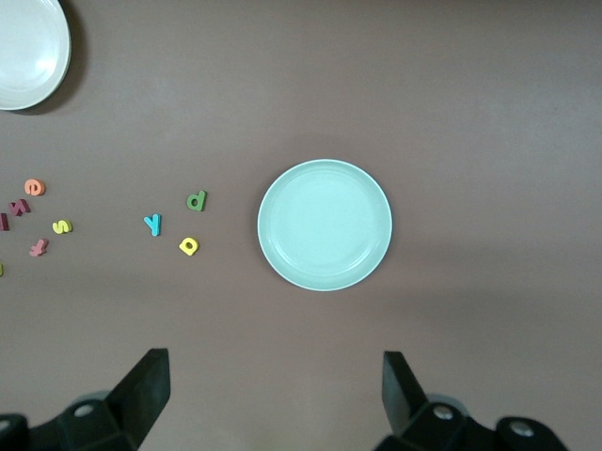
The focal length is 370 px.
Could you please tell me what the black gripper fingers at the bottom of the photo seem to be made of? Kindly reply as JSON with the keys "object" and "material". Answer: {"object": "black gripper fingers", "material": "apparently plastic or metal, with metal screws"}
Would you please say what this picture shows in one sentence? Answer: It shows a plain surface seen from above, with plates, small colourful letter-shaped pieces and a pair of black gripper fingers in view.
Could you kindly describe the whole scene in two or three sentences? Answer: A turquoise plate sits near the middle of a plain grey-brown surface, and part of a whitish plate shows in the upper left corner. Small letter-shaped pieces in various colours are scattered on the left side. Two black gripper fingers reach in from the bottom edge.
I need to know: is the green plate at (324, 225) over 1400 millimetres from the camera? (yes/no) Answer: no
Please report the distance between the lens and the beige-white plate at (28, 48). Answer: Roughly 528 millimetres.
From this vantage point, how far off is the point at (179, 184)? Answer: About 560 millimetres from the camera.
